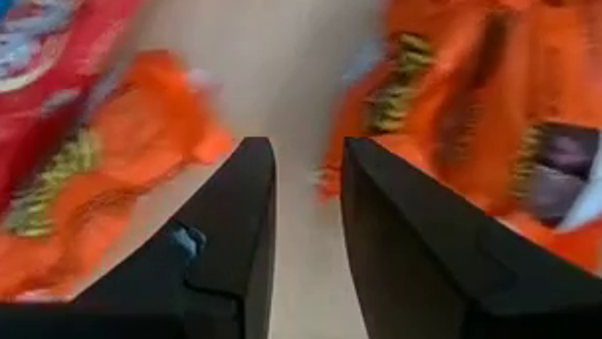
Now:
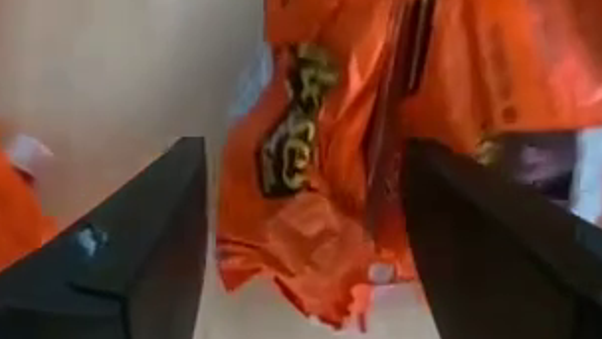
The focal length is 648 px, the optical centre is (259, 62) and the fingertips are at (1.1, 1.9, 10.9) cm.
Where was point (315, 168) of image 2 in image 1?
[405, 120]
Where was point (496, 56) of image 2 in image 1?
[550, 68]
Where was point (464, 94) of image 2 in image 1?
[521, 91]
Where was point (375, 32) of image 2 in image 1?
[462, 36]
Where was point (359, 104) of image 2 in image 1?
[440, 85]
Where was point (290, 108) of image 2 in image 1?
[390, 77]
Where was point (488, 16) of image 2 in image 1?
[549, 39]
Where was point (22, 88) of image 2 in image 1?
[193, 34]
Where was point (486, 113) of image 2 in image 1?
[535, 107]
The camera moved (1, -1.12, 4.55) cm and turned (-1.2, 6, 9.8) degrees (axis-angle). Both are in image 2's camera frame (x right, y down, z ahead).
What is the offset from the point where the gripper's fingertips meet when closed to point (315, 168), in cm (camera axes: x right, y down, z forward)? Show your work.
Match in image 1: (405, 120)
Lens distortion: small
Without the rotation = (405, 120) rotated by (1.2, -6, -9.8) degrees = (342, 86)
Parallax in y = 86 - 168 = -82 px
Pixels from centre = 86 - 62 = 24 px
Depth = (focal length × move down - pixels from centre × move ahead) / parallax = (648 × (-1.12) - 24 × 4.55) / (-82) = (-725.76 - 109.2) / (-82) = -834.96 / (-82) = 10.2 cm
Right of the camera = (x - centre x) × depth / focal length = (315 - 259) × 10.2 / 648 = 0.9 cm
Down from the camera = (y - centre y) × depth / focal length = (168 - 62) × 10.2 / 648 = 1.7 cm
From the fingertips = (right, down, depth) - fingertips = (0.9, 1.7, 10.2) - (1.1, 1.9, 10.9) = (-0.2, -0.2, -0.7) cm
Between the fingers? yes
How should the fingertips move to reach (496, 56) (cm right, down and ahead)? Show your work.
Match in image 1: (550, 68)
Lens distortion: small
Without the rotation = (550, 68) rotated by (1.2, -6, -9.8) degrees = (468, 12)
Parallax in y = 12 - 56 = -44 px
Pixels from centre = 12 - 62 = -50 px
Depth = (focal length × move down - pixels from centre × move ahead) / parallax = (648 × (-1.12) - (-50) × 4.55) / (-44) = (-725.76 - (-227.5)) / (-44) = -498.26 / (-44) = 11.3 cm
Right of the camera = (x - centre x) × depth / focal length = (496 - 259) × 11.3 / 648 = 4.1 cm
Down from the camera = (y - centre y) × depth / focal length = (56 - 62) × 11.3 / 648 = -0.1 cm
From the fingertips = (right, down, depth) - fingertips = (4.1, -0.1, 11.3) - (1.1, 1.9, 10.9) = (3.0, -2.0, 0.4) cm
Between the fingers? maybe
